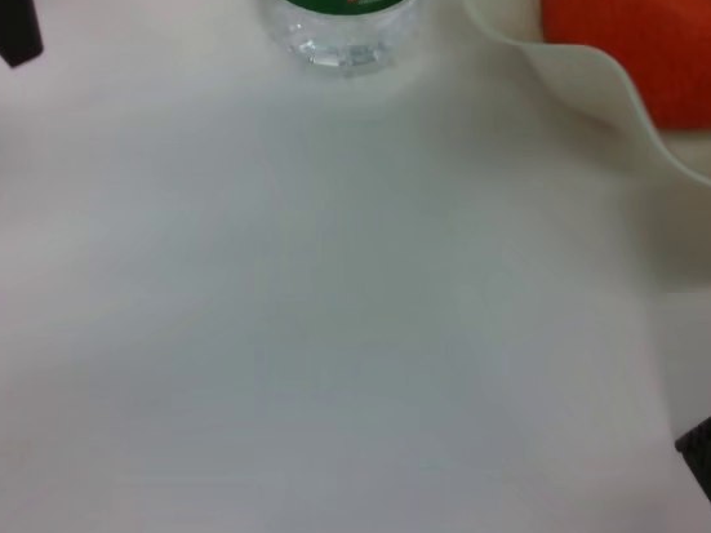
Could you work out the distance between the spot at <30, 204> and the bottle located at <340, 1>? Roughly is fine.
Answer:
11 centimeters.
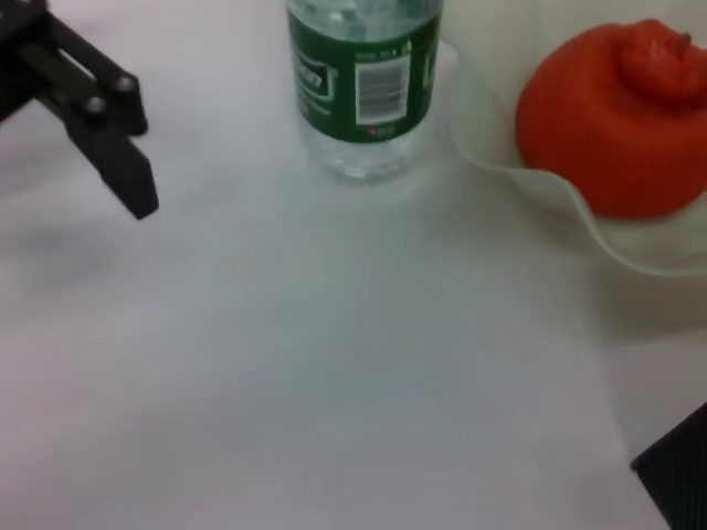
Could you work out the distance between the spot at <486, 118> and the bottle located at <365, 77>? Roughly is fine.
Answer:
8 centimeters.
